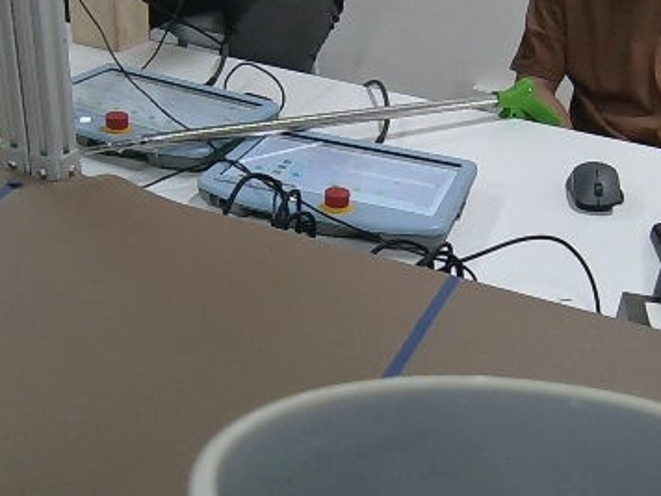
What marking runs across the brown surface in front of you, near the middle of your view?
A blue stripe
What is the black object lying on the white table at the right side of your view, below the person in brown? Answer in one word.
Mouse
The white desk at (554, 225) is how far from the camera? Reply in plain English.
About 103.4 centimetres from the camera.
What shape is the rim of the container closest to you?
Round and curved
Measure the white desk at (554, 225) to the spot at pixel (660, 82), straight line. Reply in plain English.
Roughly 63.8 centimetres.
